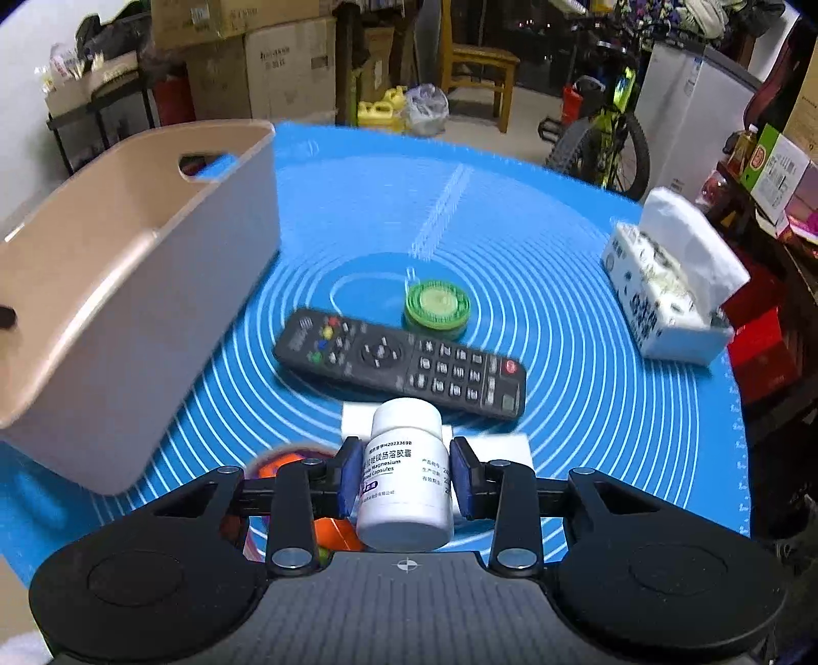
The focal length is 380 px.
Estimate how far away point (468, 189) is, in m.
0.421
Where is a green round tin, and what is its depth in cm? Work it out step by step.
Position in the image: (437, 307)
Edges: (405, 297), (470, 315)
Span in pixels = √((470 − 405)² + (315 − 297)²) = 67 px
True span ≈ 5.0 cm
Distance from the camera = focal length × true span ÷ span in pixels = 380 × 5.0 ÷ 67 = 28.4 cm
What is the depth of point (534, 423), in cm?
24.4
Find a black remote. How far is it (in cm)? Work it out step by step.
Position in the image: (399, 363)
Edges: (280, 334), (525, 394)
Span in pixels = √((525 − 280)² + (394 − 334)²) = 252 px
True span ≈ 16.7 cm
Distance from the camera = focal length × true span ÷ span in pixels = 380 × 16.7 ÷ 252 = 25.2 cm
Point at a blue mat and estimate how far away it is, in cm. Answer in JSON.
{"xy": [588, 368], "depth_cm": 27.3}
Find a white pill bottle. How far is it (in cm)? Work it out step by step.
Position in the image: (404, 475)
Edges: (362, 474), (449, 474)
Span in pixels = 449 − 362 = 87 px
True span ≈ 2.9 cm
Distance from the camera = focal length × true span ÷ span in pixels = 380 × 2.9 ÷ 87 = 12.7 cm
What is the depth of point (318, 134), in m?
0.514
